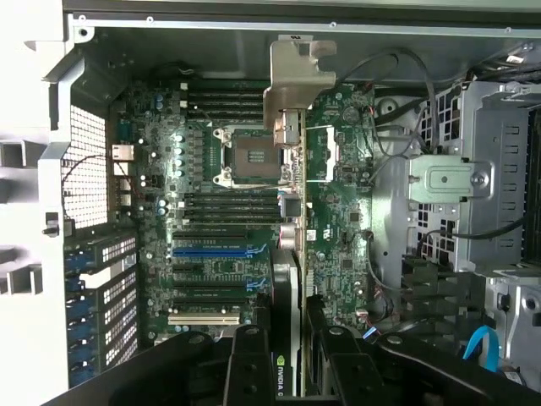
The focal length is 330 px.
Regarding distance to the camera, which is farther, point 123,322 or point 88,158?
point 123,322

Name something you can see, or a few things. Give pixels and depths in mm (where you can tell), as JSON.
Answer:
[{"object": "gpu", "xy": [289, 211]}, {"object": "black memory-stick strips", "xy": [228, 207], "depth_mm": 405}, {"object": "white connector strip", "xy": [204, 320], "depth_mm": 401}]

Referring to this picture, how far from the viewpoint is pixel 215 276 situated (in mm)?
411

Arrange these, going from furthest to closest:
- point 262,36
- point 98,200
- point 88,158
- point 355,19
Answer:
point 98,200, point 88,158, point 262,36, point 355,19

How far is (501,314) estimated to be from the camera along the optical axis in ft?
1.073

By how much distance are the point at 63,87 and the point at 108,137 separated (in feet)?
0.350

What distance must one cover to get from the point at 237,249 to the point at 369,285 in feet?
0.567

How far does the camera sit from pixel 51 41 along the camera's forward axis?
0.246 meters

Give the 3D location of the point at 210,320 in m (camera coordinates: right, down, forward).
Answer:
(-0.072, 0.137, 0.401)

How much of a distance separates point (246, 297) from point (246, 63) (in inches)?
10.65

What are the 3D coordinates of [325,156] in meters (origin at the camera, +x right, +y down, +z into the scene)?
(0.069, -0.061, 0.407)

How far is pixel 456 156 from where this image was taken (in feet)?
1.092

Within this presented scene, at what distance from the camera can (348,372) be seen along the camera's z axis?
0.082m

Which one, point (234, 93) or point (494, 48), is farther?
point (234, 93)

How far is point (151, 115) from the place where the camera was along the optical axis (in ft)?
1.302

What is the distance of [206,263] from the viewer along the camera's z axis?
410 millimetres

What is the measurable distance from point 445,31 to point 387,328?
13.20 inches

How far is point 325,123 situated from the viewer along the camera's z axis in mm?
404
